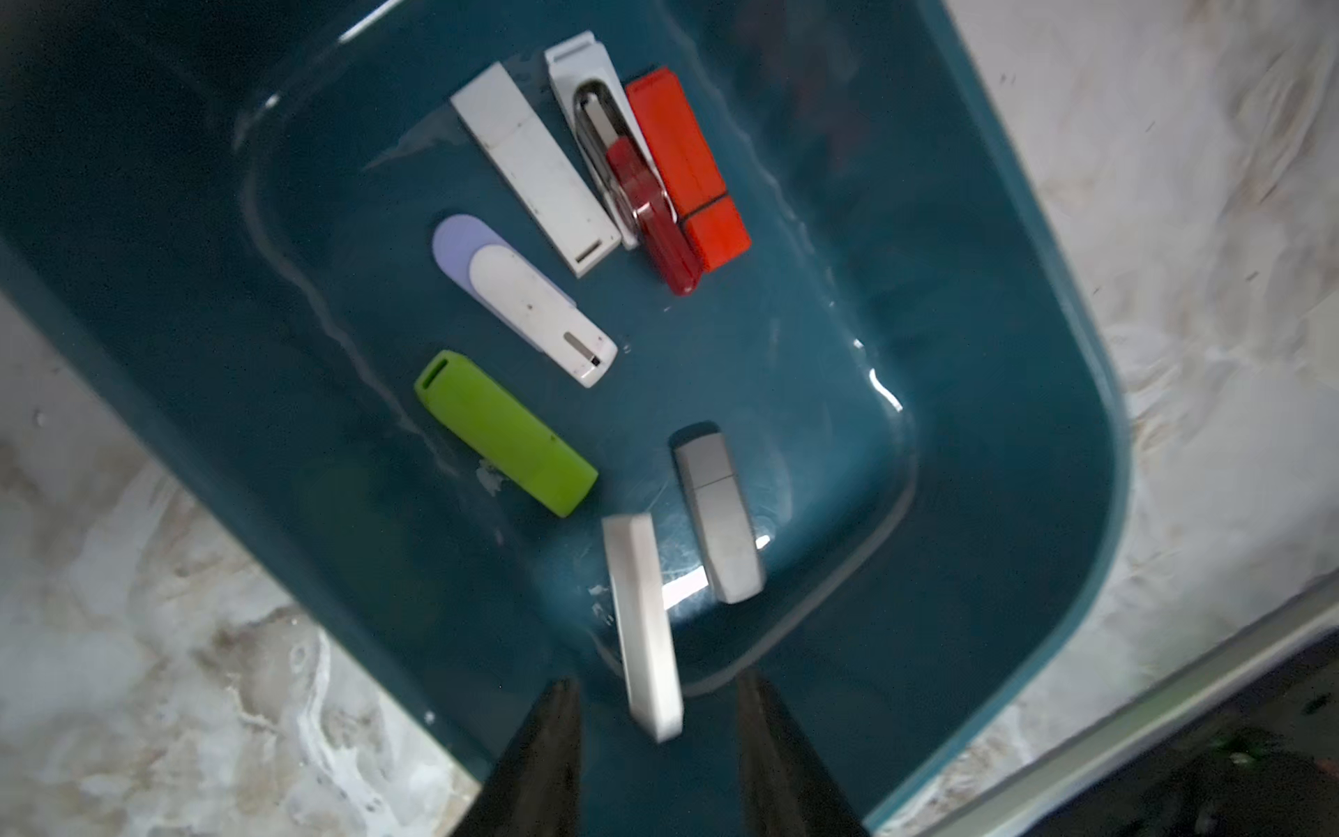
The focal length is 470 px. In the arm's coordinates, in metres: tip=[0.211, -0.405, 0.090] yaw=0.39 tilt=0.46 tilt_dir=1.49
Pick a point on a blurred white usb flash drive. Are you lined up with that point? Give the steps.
Blurred white usb flash drive: pixel (644, 623)
Where the gripper would land: (638, 628)
Offset right in the image ≈ 0.001 m
Offset up in the image ≈ 0.001 m
Image right, in the arm's axes = (cos(yaw), sin(yaw)) = (cos(0.39), sin(0.39)) = (0.925, 0.380)
Image up, in the arm's axes = (-sin(yaw), cos(yaw)) = (-0.380, 0.925)
Move = offset right × image right + offset up × image up = 0.001 × (0.925, 0.380) + 0.001 × (-0.380, 0.925) = (0.001, 0.001) m
New position = tip + move = (0.211, -0.405) + (0.001, 0.001) = (0.212, -0.404) m
Length of the move = √(0.001² + 0.001²) = 0.001 m
Lined up (within 0.02 m)? 0.001 < 0.02, so yes
